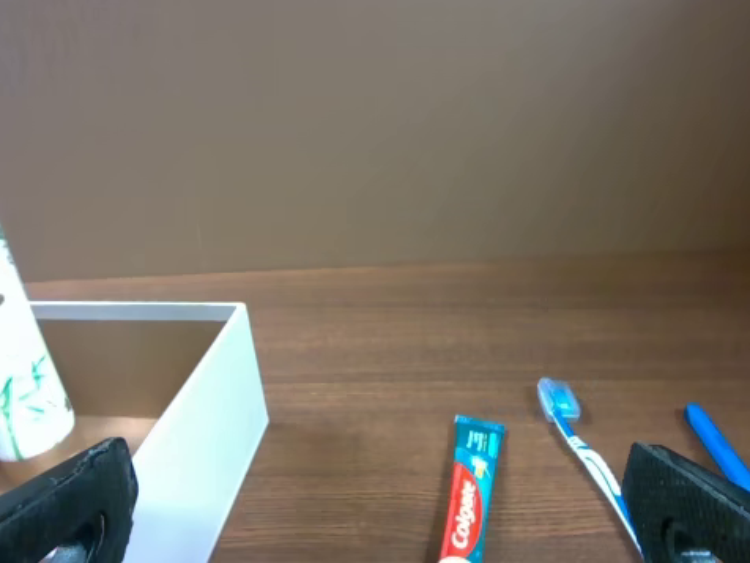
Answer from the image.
Project the fingertip-to-toothbrush at (560, 404) vector onto the approach axis: how long is it? Answer in millimeters.
229 mm

I want to know the distance between the gripper fingertips and the toothpaste tube. Answer in millimeters.
270 mm

How far sideways must you move the gripper to be aligned with the toothbrush at (560, 404)? Answer in millimeters.
121 mm right

